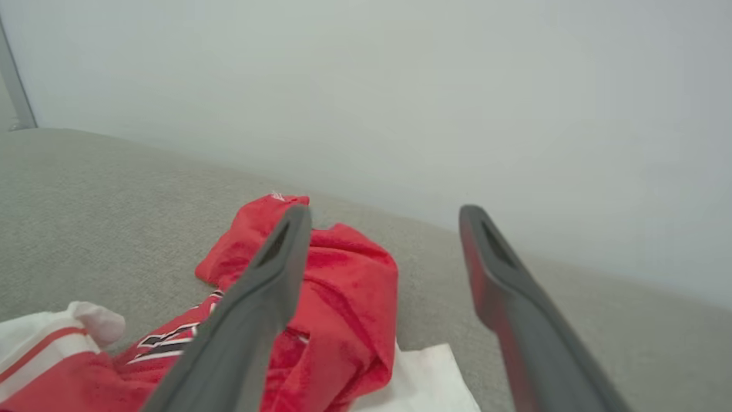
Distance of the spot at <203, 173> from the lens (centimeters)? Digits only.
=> 47.4
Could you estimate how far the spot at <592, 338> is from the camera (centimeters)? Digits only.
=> 27.4
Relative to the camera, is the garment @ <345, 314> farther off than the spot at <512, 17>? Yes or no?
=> No
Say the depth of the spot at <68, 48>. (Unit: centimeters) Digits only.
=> 75.0
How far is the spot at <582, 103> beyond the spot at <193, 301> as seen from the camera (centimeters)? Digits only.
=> 14.6
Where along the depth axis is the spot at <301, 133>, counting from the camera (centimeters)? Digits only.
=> 60.5
